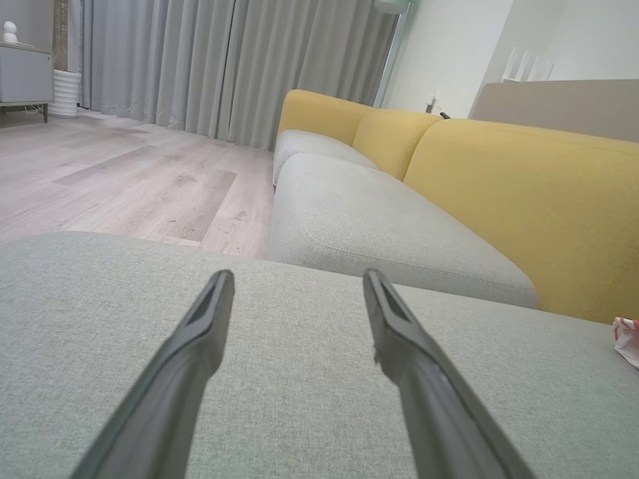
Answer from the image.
The surface at column 347, row 26 is at a depth of 3.20 m.
Seen from the camera, of the surface at column 78, row 348 and the surface at column 305, row 96 the further one is the surface at column 305, row 96.
Seen from the camera, the surface at column 89, row 225 lies at a depth of 1.09 m.
